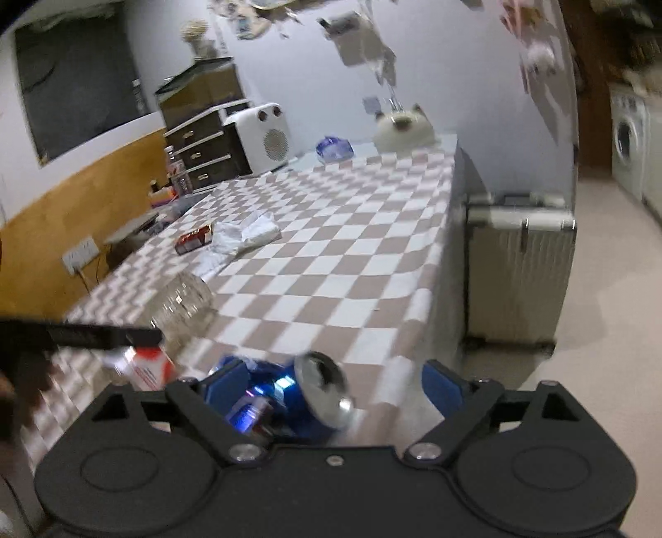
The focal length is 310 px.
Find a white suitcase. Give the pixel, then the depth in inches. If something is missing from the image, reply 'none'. (519, 273), 32.1 inches
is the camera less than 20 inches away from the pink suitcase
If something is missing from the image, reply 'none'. none
